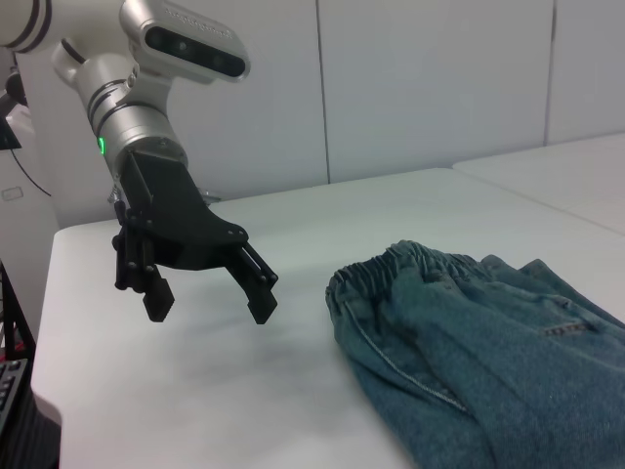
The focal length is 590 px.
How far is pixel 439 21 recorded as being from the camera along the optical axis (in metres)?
0.845

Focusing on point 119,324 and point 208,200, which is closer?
point 119,324

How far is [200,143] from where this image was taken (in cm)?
80.0

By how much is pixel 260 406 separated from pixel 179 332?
13.1 centimetres

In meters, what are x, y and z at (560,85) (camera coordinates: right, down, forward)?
(0.383, -0.239, 0.949)

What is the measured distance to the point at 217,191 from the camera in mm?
832

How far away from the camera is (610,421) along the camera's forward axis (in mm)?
337

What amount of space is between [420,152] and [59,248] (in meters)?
0.528

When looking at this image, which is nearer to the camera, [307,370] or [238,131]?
[307,370]

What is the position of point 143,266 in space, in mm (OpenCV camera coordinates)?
(-103, 18, 347)

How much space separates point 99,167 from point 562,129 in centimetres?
72.4

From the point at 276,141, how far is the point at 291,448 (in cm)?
54.7

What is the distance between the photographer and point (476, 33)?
0.869 meters

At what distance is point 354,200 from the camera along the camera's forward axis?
2.618 feet

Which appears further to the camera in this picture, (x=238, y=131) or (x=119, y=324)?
(x=238, y=131)

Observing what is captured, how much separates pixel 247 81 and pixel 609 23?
58.5 cm

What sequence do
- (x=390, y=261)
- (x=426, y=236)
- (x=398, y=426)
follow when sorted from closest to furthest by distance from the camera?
(x=398, y=426), (x=390, y=261), (x=426, y=236)

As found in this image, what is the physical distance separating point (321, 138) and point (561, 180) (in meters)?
0.336

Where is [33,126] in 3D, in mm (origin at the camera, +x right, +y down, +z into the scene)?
(-349, -134, 731)

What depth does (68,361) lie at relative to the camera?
46.5 cm

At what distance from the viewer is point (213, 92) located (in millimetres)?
780

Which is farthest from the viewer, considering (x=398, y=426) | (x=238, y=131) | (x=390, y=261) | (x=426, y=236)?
(x=238, y=131)

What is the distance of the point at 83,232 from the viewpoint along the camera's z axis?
0.752m
